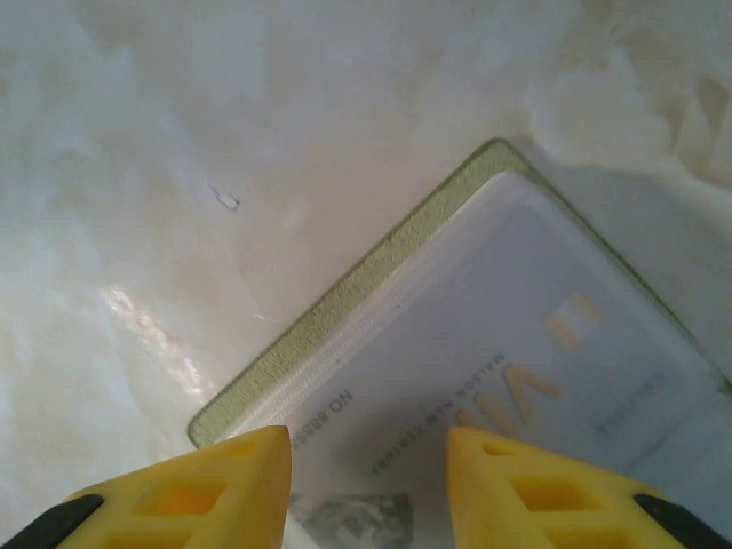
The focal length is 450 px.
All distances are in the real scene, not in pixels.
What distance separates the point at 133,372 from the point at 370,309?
0.062 metres

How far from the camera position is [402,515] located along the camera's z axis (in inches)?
3.94

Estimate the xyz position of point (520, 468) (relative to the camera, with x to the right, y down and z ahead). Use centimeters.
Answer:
(2.5, 3.0, 7.1)

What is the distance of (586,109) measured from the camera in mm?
109

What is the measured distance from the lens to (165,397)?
11.2cm

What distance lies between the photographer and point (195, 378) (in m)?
0.112

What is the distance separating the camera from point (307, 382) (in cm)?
10.7

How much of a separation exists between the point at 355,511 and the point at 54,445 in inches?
3.08

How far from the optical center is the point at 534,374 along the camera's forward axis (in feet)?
0.326

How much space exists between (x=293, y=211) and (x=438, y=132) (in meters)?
0.040

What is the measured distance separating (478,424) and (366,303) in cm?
3.8

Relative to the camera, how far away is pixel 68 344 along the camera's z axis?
112 mm

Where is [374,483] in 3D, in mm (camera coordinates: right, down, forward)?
(2, 46, 101)

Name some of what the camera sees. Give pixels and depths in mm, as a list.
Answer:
- silvery-white credit card (515, 343): 100 mm

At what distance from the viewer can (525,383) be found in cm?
10.0
